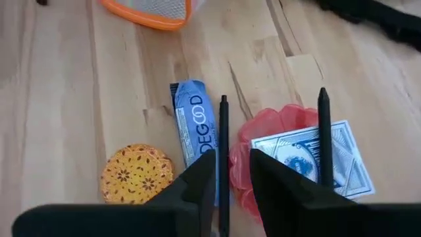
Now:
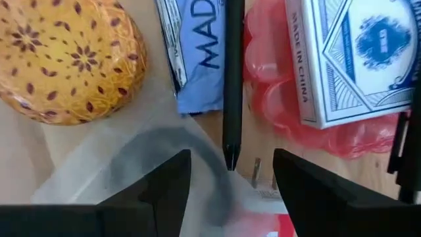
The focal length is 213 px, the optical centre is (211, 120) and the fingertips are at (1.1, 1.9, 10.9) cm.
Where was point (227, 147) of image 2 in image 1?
[222, 229]
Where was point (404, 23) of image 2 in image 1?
[307, 159]
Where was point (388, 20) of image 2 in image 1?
[298, 157]
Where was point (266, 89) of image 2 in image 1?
[244, 192]
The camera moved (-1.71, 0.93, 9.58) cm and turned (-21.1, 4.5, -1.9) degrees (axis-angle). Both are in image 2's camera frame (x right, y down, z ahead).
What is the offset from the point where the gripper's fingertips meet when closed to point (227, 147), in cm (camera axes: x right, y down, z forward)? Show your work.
Match in image 1: (222, 229)
Lens distortion: small
With the camera's turn undone = (222, 229) rotated by (21.1, -4.5, 1.9) degrees = (203, 142)
Disparity in x = 203 - 227 = -24 px
Pixels from centre = 203 - 211 = -8 px
Depth = (focal length × move right - pixels from centre × move ahead) / disparity = (213 × (-1.71) - (-8) × 9.58) / (-24) = (-364.23 - (-76.64)) / (-24) = -287.59 / (-24) = 12.0 cm
Right of the camera = (x - centre x) × depth / focal length = (227 - 211) × 12.0 / 213 = 0.9 cm
Down from the camera = (y - centre y) × depth / focal length = (147 - 120) × 12.0 / 213 = 1.5 cm
Offset = (right, down, depth) - fingertips = (0.9, 1.5, 12.0) - (1.1, 1.9, 10.9) = (-0.2, -0.4, 1.1) cm
Between the fingers? maybe
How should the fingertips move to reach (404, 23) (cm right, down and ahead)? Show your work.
Match in image 1: (307, 159)
Lens distortion: small
With the camera's turn undone = (307, 159) rotated by (21.1, -4.5, 1.9) degrees = (287, 82)
Disparity in x = 287 - 404 = -117 px
Pixels from centre = 287 - 211 = 76 px
Depth = (focal length × move right - pixels from centre × move ahead) / disparity = (213 × (-1.71) - 76 × 9.58) / (-117) = (-364.23 - 728.08) / (-117) = -1092.31 / (-117) = 9.3 cm
Right of the camera = (x - centre x) × depth / focal length = (404 - 211) × 9.3 / 213 = 8.4 cm
Down from the camera = (y - centre y) × depth / focal length = (23 - 120) × 9.3 / 213 = -4.2 cm
Offset = (right, down, depth) - fingertips = (8.4, -4.2, 9.3) - (1.1, 1.9, 10.9) = (7.3, -6.1, -1.6) cm
Between the fingers? no
